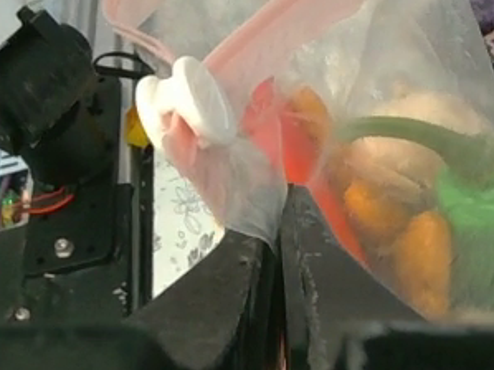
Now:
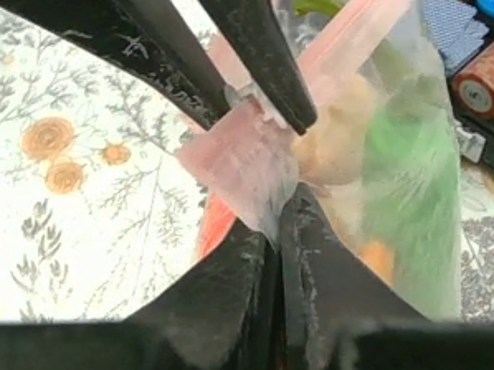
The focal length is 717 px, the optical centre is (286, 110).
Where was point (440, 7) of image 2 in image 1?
out of view
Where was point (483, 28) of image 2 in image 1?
out of view
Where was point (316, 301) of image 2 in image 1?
on the gripper
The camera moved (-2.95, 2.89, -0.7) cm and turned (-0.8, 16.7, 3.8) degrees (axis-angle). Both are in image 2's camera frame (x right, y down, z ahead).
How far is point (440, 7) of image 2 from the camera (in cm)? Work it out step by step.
Same point in image 1: out of view, so can't triangulate
Estimated depth ~ 56.9 cm
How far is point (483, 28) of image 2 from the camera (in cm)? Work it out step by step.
Same point in image 1: out of view, so can't triangulate
Estimated depth ~ 55.7 cm
